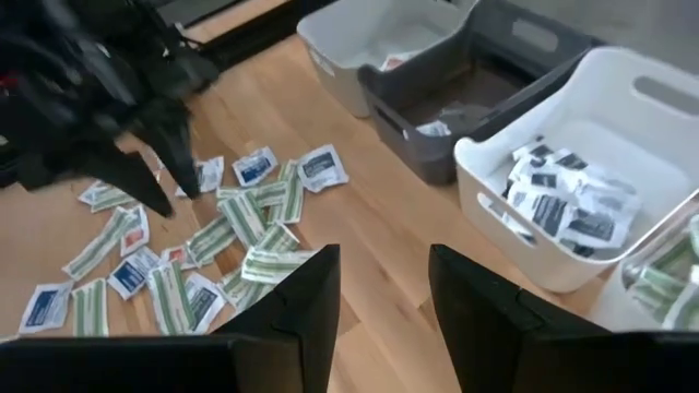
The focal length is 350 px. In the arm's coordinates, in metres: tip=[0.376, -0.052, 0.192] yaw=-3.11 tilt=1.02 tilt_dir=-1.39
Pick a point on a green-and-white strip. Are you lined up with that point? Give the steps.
Green-and-white strip: pixel (91, 326)
Where the gripper would land if lowered straight down: (432, 374)
Offset right in the image ≈ -0.320 m
Offset up in the image ≈ 0.050 m
Image right, in the arm's axes = (cos(yaw), sin(yaw)) = (cos(-3.11), sin(-3.11)) = (-1.000, -0.032)
Image up, in the arm's axes = (-sin(yaw), cos(yaw)) = (0.032, -1.000)
Move = offset right * image right + offset up * image up = -0.320 * (-1.000, -0.032) + 0.050 * (0.032, -1.000) = (0.322, -0.040) m
New position = tip + move = (0.376, -0.052) + (0.322, -0.040) = (0.698, -0.092) m
Distance to move = sqrt(0.322^2 + (-0.040)^2) = 0.324 m
Lined up (within 0.02 m)? 0.324 >= 0.02, so no
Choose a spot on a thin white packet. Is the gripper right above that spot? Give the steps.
Thin white packet: pixel (321, 169)
Where the gripper would land if lowered straight down: (432, 374)
Offset right in the image ≈ -0.095 m
Offset up in the image ≈ 0.210 m
Image right, in the arm's axes = (cos(yaw), sin(yaw)) = (cos(-3.11), sin(-3.11)) = (-1.000, -0.032)
Image up, in the arm's axes = (-sin(yaw), cos(yaw)) = (0.032, -1.000)
Move = offset right * image right + offset up * image up = -0.095 * (-1.000, -0.032) + 0.210 * (0.032, -1.000) = (0.102, -0.207) m
New position = tip + move = (0.376, -0.052) + (0.102, -0.207) = (0.478, -0.259) m
Distance to move = sqrt(0.102^2 + (-0.207)^2) = 0.231 m
Lined up (within 0.02 m)? 0.231 >= 0.02, so no
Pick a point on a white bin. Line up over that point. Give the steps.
White bin: pixel (619, 116)
Where the gripper would land if lowered straight down: (432, 374)
Offset right in the image ≈ 0.209 m
Offset up in the image ≈ 0.215 m
Image right, in the arm's axes = (cos(yaw), sin(yaw)) = (cos(-3.11), sin(-3.11)) = (-1.000, -0.032)
Image up, in the arm's axes = (-sin(yaw), cos(yaw)) = (0.032, -1.000)
Move = offset right * image right + offset up * image up = 0.209 * (-1.000, -0.032) + 0.215 * (0.032, -1.000) = (-0.202, -0.222) m
New position = tip + move = (0.376, -0.052) + (-0.202, -0.222) = (0.174, -0.274) m
Distance to move = sqrt((-0.202)^2 + (-0.222)^2) = 0.300 m
Lined up to begin with (within 0.02 m)? 0.300 >= 0.02, so no
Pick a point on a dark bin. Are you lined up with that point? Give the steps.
Dark bin: pixel (500, 66)
Where the gripper would land if lowered straight down: (432, 374)
Offset right in the image ≈ 0.127 m
Offset up in the image ≈ 0.337 m
Image right, in the arm's axes = (cos(yaw), sin(yaw)) = (cos(-3.11), sin(-3.11)) = (-1.000, -0.032)
Image up, in the arm's axes = (-sin(yaw), cos(yaw)) = (0.032, -1.000)
Move = offset right * image right + offset up * image up = 0.127 * (-1.000, -0.032) + 0.337 * (0.032, -1.000) = (-0.116, -0.341) m
New position = tip + move = (0.376, -0.052) + (-0.116, -0.341) = (0.260, -0.393) m
Distance to move = sqrt((-0.116)^2 + (-0.341)^2) = 0.360 m
Lined up (within 0.02 m)? 0.360 >= 0.02, so no
